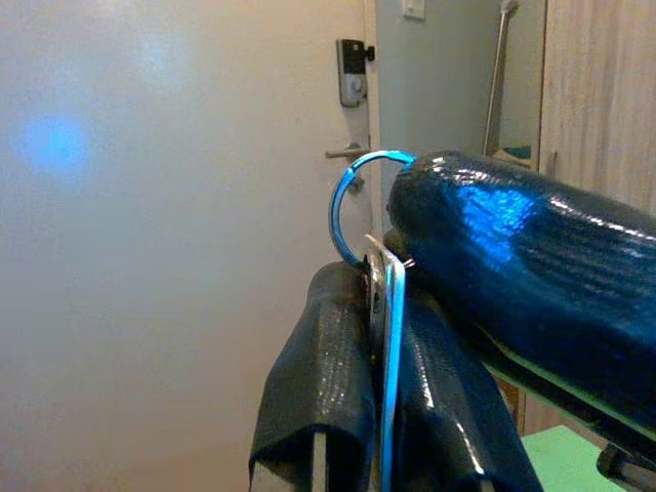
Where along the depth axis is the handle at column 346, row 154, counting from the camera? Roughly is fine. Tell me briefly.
The handle at column 346, row 154 is at a depth of 0.92 meters.
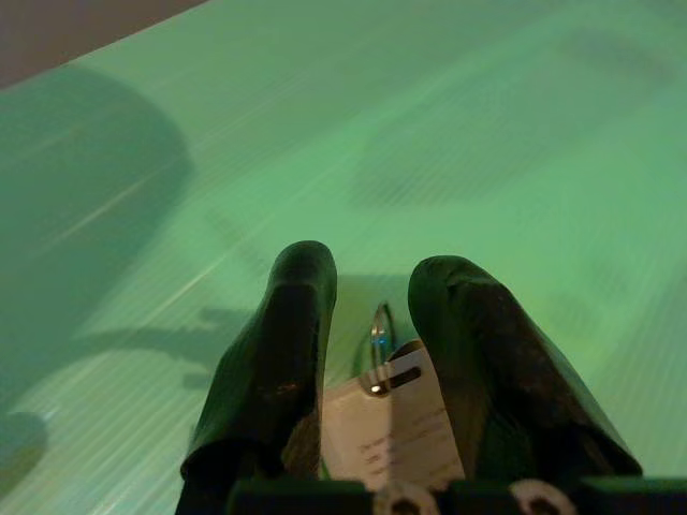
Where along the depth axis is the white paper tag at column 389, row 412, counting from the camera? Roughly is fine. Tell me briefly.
The white paper tag at column 389, row 412 is at a depth of 0.09 meters.
